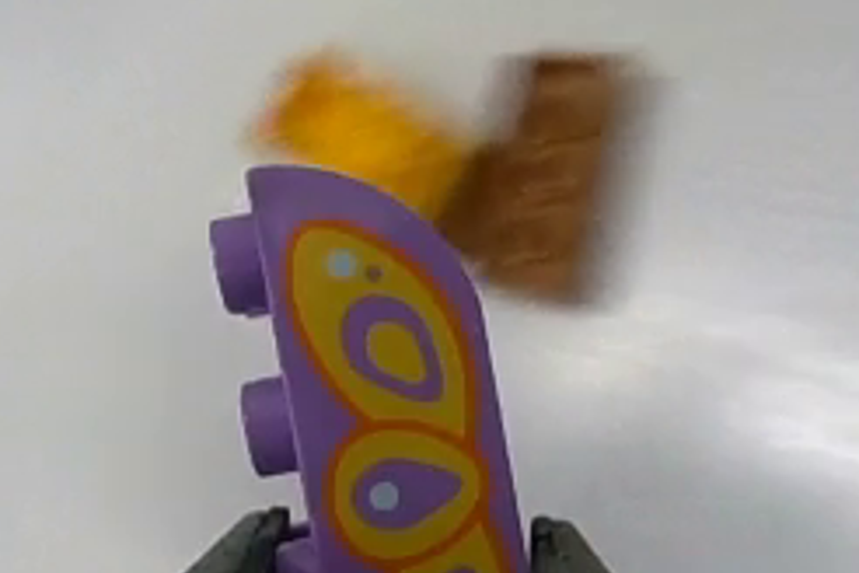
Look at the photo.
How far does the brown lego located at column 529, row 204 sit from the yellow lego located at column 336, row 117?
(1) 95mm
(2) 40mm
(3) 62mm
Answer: (3)
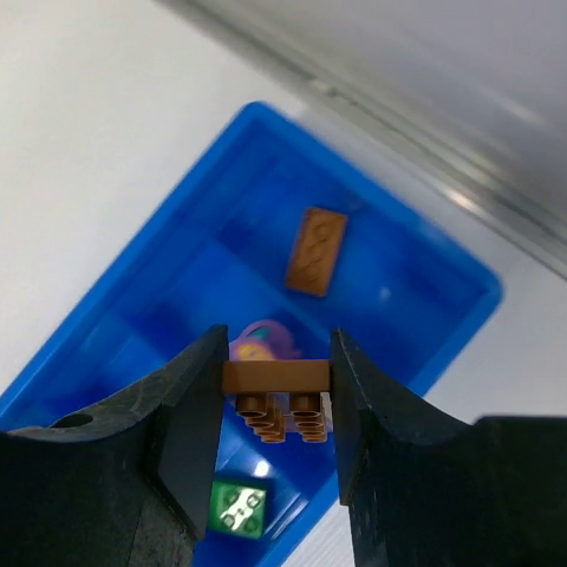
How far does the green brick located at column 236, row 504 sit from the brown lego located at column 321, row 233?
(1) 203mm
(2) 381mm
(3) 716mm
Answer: (1)
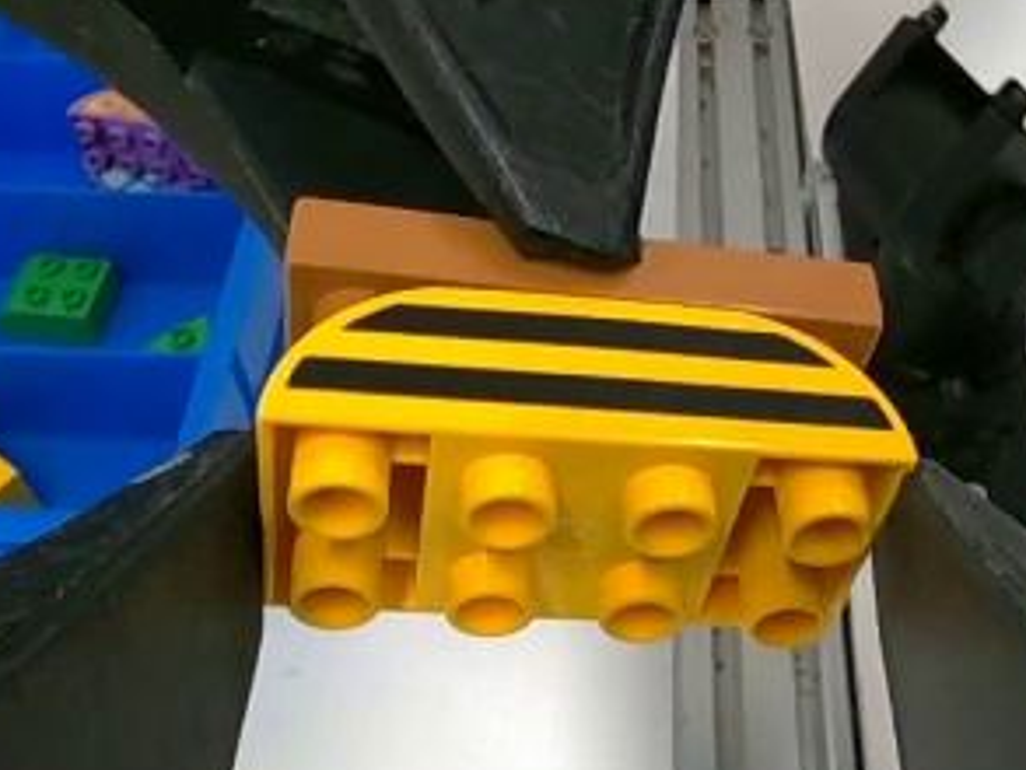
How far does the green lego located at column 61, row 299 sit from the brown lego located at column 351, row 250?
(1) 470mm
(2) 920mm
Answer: (1)
